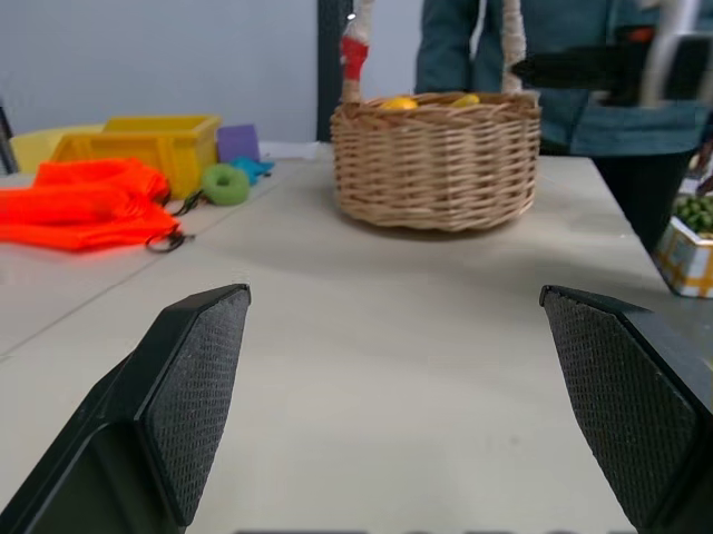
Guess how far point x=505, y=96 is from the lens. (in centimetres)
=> 43.4
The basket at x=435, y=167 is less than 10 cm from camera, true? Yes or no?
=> no
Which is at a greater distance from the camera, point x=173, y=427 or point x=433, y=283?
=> point x=433, y=283
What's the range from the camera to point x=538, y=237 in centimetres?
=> 38.3
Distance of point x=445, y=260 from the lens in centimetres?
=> 34.4
